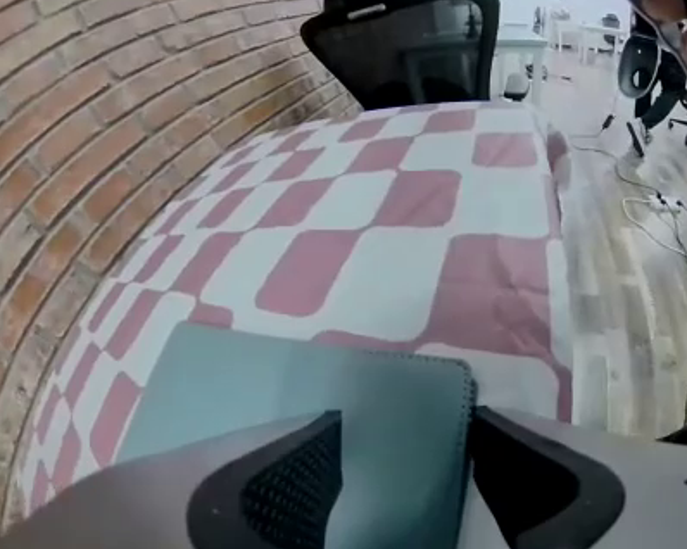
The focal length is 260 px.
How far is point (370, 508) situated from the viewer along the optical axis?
8.2cm

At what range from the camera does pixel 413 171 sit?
9.36 inches

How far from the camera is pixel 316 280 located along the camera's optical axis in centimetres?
18.7

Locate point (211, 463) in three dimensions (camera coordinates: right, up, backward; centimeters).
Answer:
(-4.4, -5.7, -6.9)

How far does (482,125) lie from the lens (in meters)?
0.265

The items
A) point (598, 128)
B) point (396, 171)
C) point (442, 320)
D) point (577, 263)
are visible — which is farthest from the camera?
point (598, 128)

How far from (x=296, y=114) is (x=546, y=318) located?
82.1cm

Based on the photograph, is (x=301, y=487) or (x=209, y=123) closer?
(x=301, y=487)

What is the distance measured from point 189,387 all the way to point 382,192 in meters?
0.215

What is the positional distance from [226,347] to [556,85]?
3.304 meters

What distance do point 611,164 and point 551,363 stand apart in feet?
7.182

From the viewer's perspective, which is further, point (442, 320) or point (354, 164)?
point (354, 164)

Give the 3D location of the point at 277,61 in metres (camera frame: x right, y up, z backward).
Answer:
(-0.208, 0.579, -0.619)

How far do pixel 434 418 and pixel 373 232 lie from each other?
14.1 centimetres

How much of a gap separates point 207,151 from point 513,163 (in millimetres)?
579

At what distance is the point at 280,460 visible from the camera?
7.4 centimetres

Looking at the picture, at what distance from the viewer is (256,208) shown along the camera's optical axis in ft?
1.003

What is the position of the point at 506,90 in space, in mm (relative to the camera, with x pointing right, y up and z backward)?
(520, 648, -673)

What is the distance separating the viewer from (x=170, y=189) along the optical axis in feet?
1.560

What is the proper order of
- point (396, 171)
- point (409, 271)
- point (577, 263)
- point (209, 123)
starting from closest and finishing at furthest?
point (409, 271) → point (396, 171) → point (209, 123) → point (577, 263)

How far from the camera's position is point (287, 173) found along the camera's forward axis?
34.3cm

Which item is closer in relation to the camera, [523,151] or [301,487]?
[301,487]

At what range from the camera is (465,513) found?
7.2 cm
